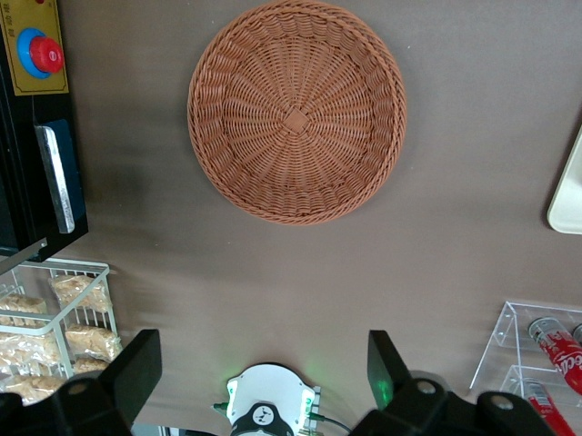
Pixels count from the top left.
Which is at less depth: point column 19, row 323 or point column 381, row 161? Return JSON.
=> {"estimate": "point column 381, row 161"}
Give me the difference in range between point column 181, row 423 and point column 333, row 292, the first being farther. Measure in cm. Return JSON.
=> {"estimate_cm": 20.8}
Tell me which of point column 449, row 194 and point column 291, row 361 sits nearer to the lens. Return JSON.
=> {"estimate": "point column 449, row 194"}
